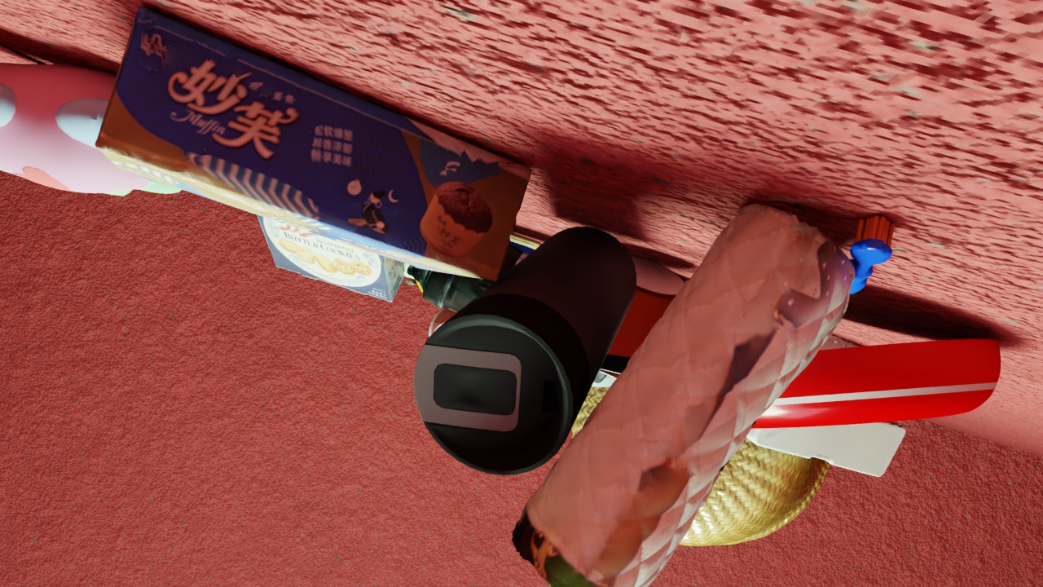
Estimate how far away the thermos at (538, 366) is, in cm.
46.3
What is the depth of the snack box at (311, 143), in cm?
43.4
